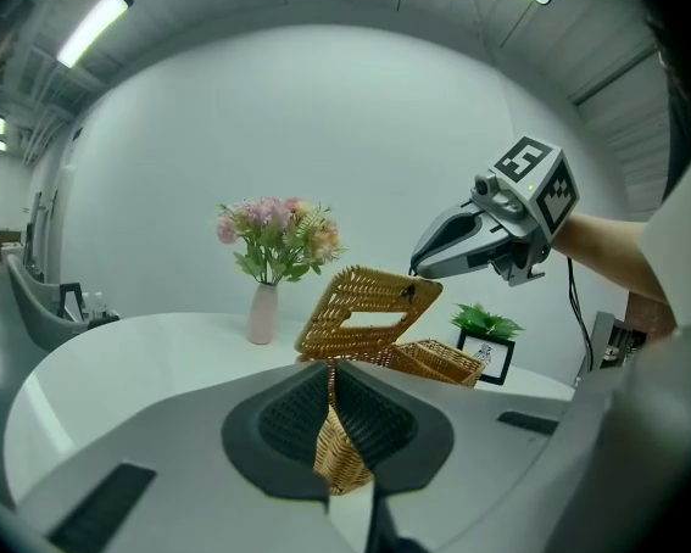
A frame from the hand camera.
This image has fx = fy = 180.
**Quick one: depth of the box at 444,361?**
11.4 inches.

**Quick one: depth of point 446,197?**
22.6 inches.

**Quick one: depth of point 380,418?**
2.6 inches.

